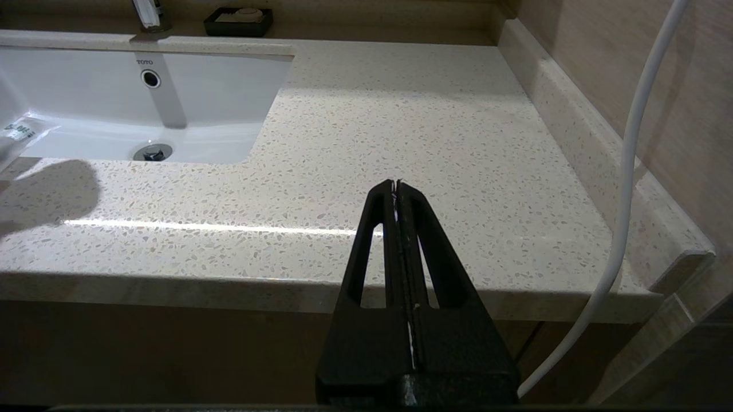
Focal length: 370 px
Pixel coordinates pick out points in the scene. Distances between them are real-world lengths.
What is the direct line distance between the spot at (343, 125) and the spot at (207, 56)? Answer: The 3D distance between the spot at (343, 125) and the spot at (207, 56) comes to 31.1 cm.
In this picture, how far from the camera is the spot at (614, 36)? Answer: The spot at (614, 36) is at a depth of 30.6 cm.
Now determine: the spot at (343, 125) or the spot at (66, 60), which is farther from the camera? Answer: Between the spot at (343, 125) and the spot at (66, 60), the more distant from the lens is the spot at (66, 60).
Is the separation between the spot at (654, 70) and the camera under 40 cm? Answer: yep
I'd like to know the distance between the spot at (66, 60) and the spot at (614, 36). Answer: As the crow flies, the spot at (66, 60) to the spot at (614, 36) is 73.2 cm.
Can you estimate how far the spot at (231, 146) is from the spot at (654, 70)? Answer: A straight line from the spot at (654, 70) to the spot at (231, 146) would be 49.9 cm long.
